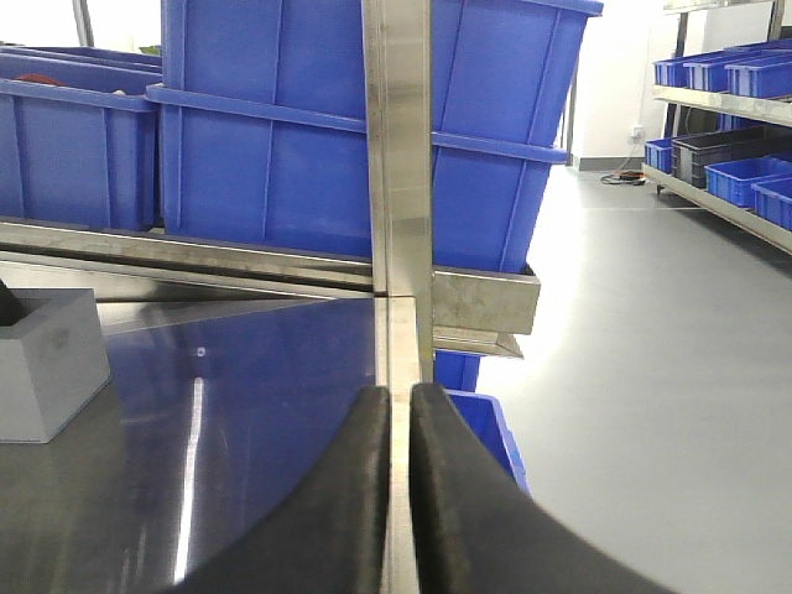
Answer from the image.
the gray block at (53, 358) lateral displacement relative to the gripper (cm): left 23.6
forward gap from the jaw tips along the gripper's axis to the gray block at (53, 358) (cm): 28.5
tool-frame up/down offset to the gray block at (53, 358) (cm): down 14.0
